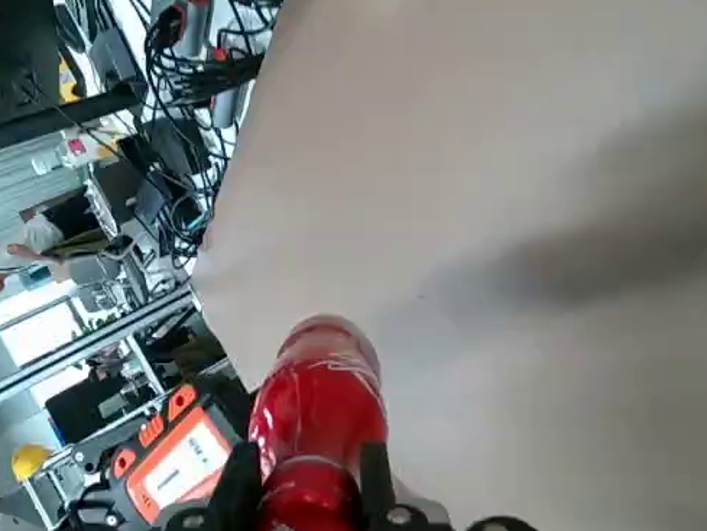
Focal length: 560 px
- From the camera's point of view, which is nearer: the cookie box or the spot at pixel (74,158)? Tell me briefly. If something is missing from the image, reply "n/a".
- n/a
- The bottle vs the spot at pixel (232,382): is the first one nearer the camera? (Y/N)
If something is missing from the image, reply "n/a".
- Y
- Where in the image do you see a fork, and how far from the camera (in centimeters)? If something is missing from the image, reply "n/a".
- n/a
